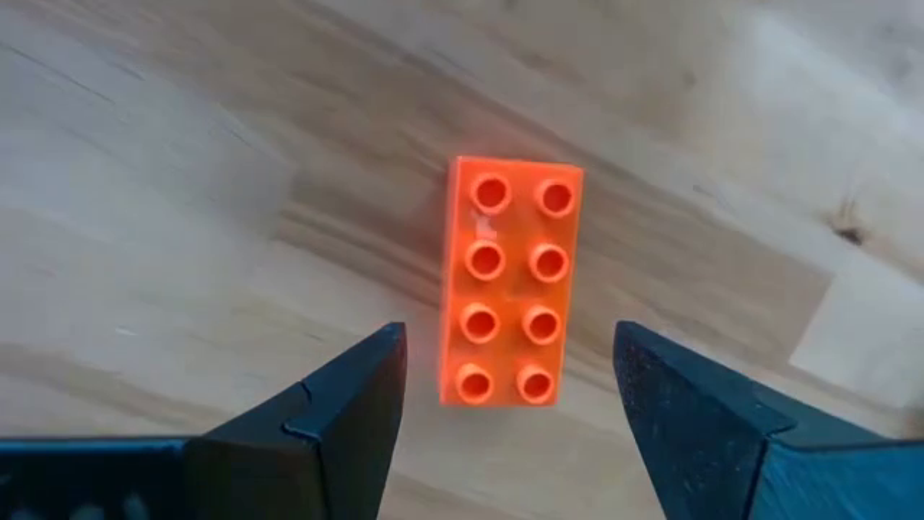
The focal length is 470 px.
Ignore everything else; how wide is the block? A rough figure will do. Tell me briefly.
Best guess: 0.03 meters.
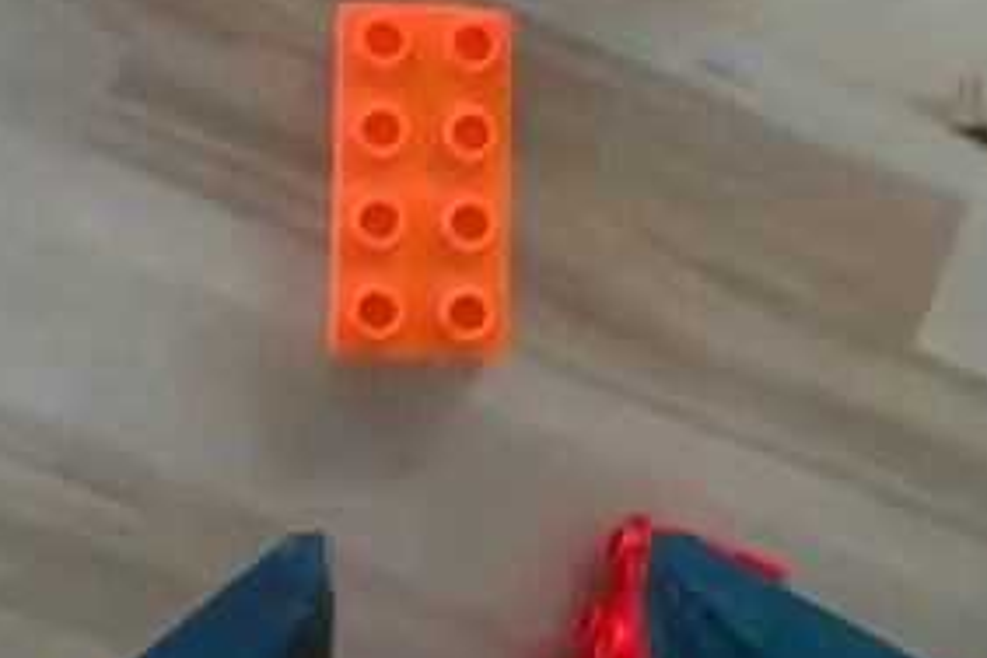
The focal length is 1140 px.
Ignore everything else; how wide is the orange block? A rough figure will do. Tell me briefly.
Best guess: 0.03 meters.
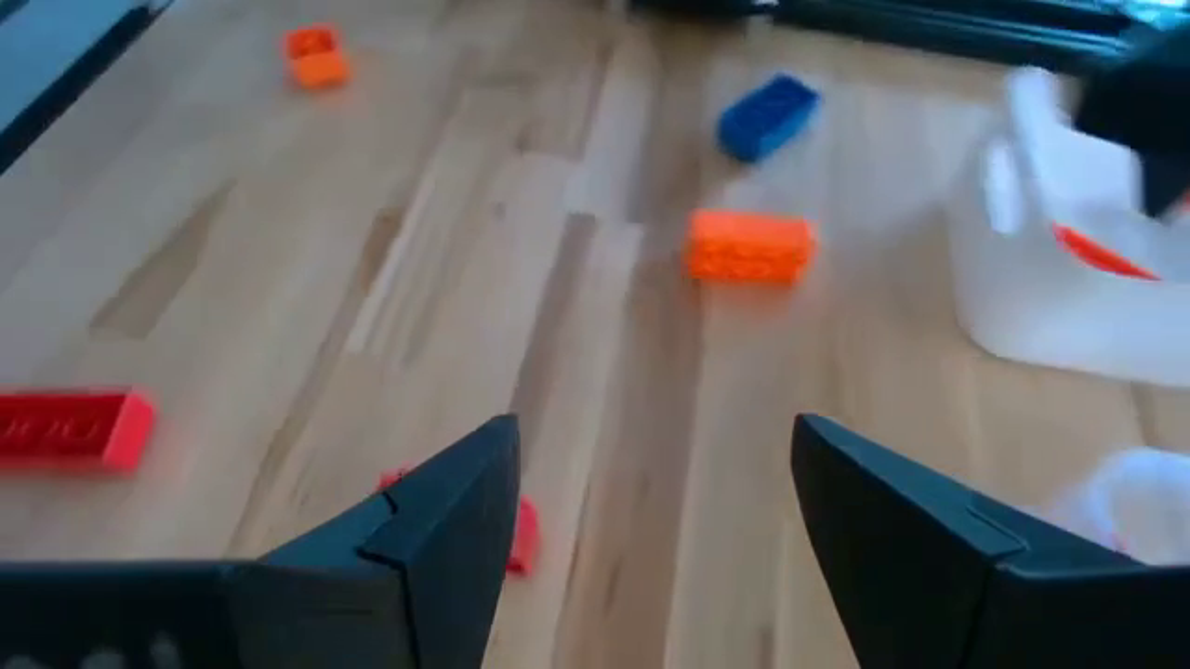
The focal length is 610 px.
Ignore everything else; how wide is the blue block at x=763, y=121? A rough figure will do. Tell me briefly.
Best guess: 0.04 meters.
